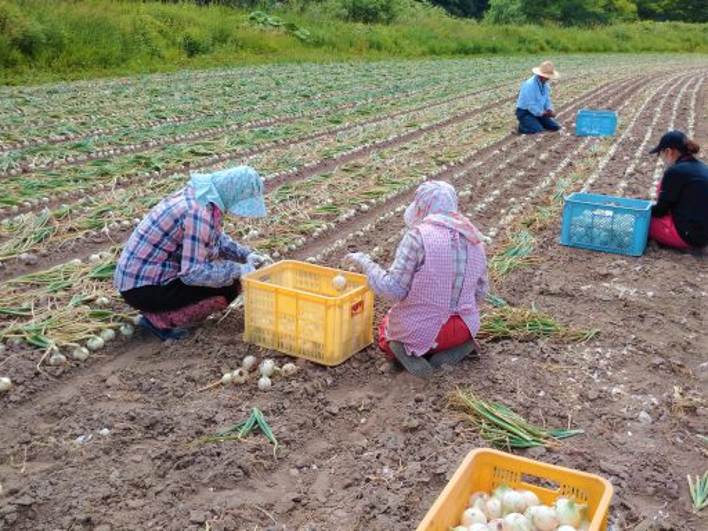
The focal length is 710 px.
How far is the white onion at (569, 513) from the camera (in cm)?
231.2
